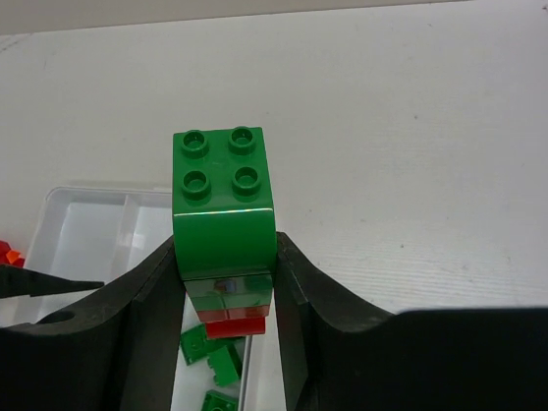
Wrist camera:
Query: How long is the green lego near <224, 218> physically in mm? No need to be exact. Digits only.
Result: 51
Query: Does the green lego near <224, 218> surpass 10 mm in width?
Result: yes
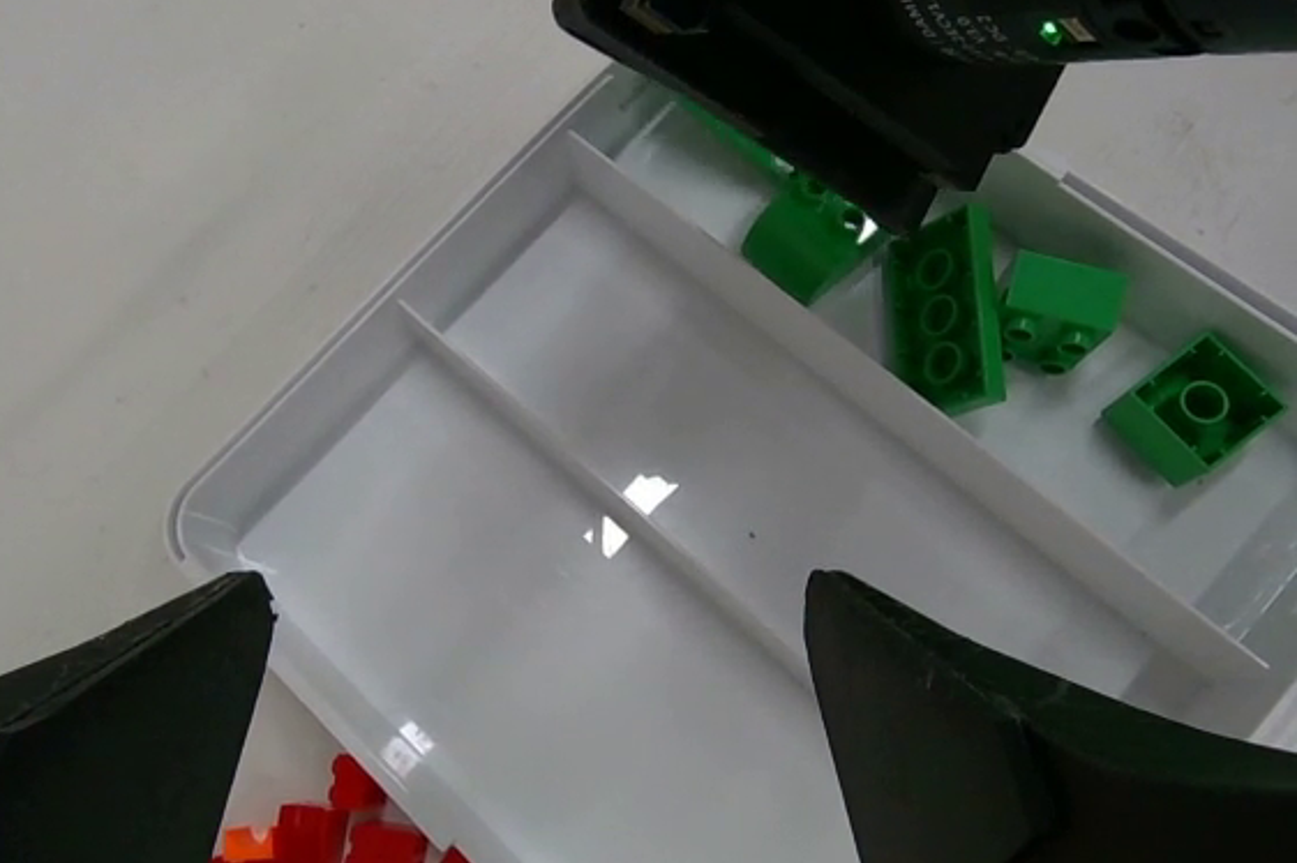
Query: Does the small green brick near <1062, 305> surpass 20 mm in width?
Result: yes
